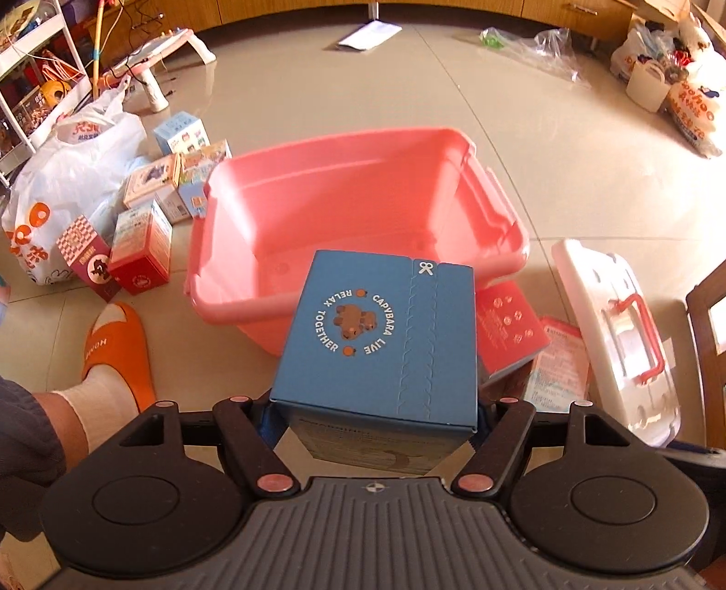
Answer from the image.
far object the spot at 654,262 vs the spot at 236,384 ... The spot at 654,262.
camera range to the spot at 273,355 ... 38 cm.
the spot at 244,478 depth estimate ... 6 cm.
